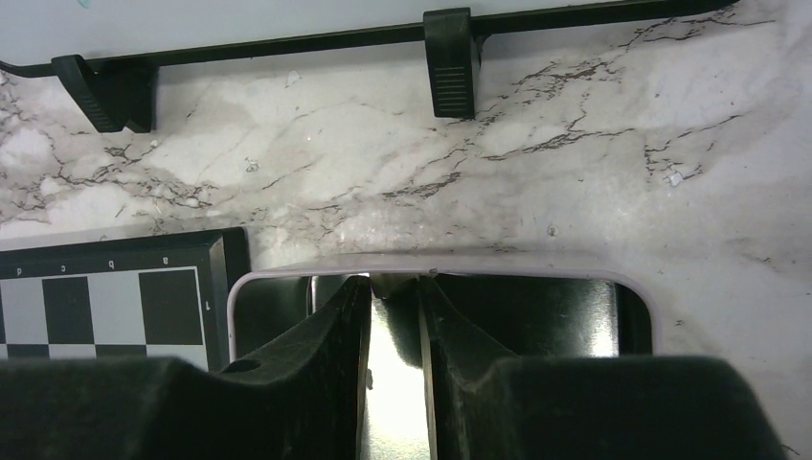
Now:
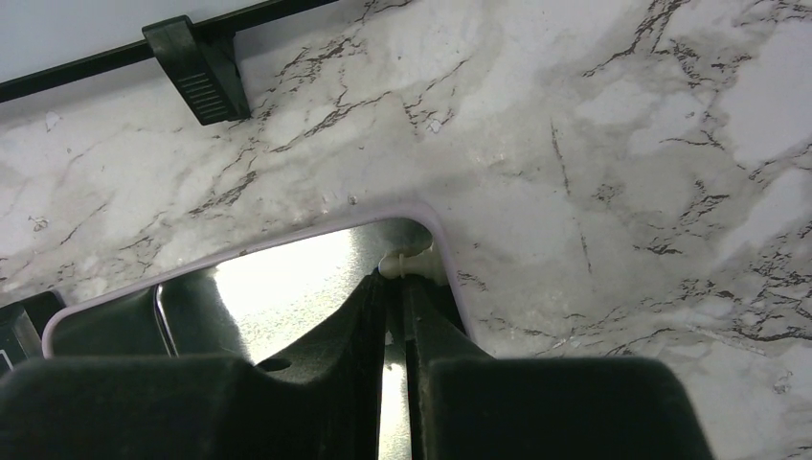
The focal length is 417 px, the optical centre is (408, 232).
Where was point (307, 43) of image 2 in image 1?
[557, 58]
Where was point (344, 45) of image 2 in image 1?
[597, 69]
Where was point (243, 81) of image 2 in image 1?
[478, 82]
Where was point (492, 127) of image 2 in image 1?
[747, 198]
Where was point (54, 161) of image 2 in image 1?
[281, 114]
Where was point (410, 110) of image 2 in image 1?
[650, 154]
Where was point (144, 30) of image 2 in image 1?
[425, 14]
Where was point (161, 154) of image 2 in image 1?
[375, 132]
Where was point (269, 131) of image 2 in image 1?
[487, 137]
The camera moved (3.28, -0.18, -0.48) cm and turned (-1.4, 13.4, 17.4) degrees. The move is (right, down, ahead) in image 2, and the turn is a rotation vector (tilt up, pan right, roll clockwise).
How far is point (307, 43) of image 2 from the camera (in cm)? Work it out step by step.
Same point in image 1: (557, 58)
Lens distortion: small
Corrected for the turn = (557, 58) rotated by (1.4, -13.4, -17.4) degrees = (399, 32)
Shift in x = 399 - 307 = 92 px
Pixels from centre = 399 - 408 = -9 px
Depth = (focal length · move right - pixels from centre · move ahead) / shift = (417 · 3.28 - (-9) · (-0.48)) / 92 = (1367.76 - 4.32) / 92 = 1363.44 / 92 = 14.8 cm
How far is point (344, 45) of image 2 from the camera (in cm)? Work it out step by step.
Same point in image 1: (597, 69)
Lens distortion: small
Corrected for the turn = (597, 69) rotated by (1.4, -13.4, -17.4) degrees = (437, 35)
Shift in x = 437 - 344 = 93 px
Pixels from centre = 437 - 408 = 29 px
Depth = (focal length · move right - pixels from centre · move ahead) / shift = (417 · 3.28 - 29 · (-0.48)) / 93 = (1367.76 - (-13.92)) / 93 = 1381.68 / 93 = 14.9 cm
